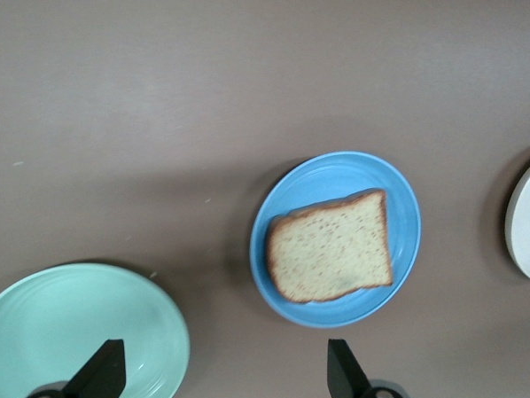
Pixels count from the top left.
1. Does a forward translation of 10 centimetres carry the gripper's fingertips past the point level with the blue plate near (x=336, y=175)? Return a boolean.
false
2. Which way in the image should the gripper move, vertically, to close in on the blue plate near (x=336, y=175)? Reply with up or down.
up
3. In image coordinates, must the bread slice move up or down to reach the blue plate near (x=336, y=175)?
up
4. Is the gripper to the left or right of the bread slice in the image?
left
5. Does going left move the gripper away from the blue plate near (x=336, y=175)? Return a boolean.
true
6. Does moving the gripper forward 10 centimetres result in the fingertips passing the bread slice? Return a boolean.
false
